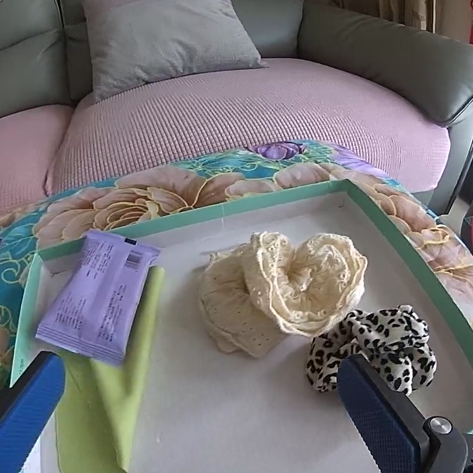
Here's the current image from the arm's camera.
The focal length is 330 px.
The purple packet seen at (90,318) has a width of five centimetres.
The distance from the purple packet seen at (90,318) to the lime cloth seen at (99,405) is six centimetres.
The depth at the purple packet seen at (90,318) is twenty-one centimetres.
From the lens, the lime cloth seen at (99,405) is about nineteen centimetres away.
